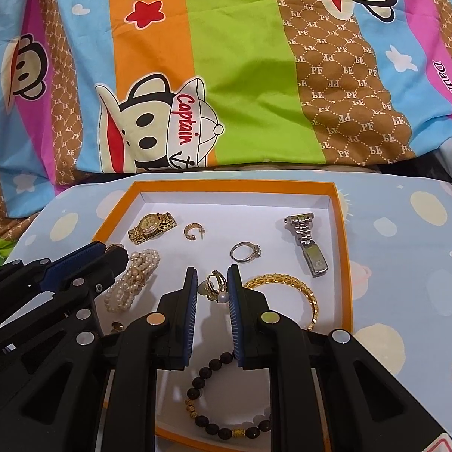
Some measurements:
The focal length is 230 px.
Q: Suppose the image is rotated so its left edge becomes the top edge. Would the gold watch seen at (152, 225) be below or above the silver watch seen at (301, 221)?
(A) above (B) below
A: A
Q: To help a person at the camera spot the silver watch seen at (301, 221), should I tell them it's right or left of the gold watch seen at (152, 225)?
(A) right (B) left
A: A
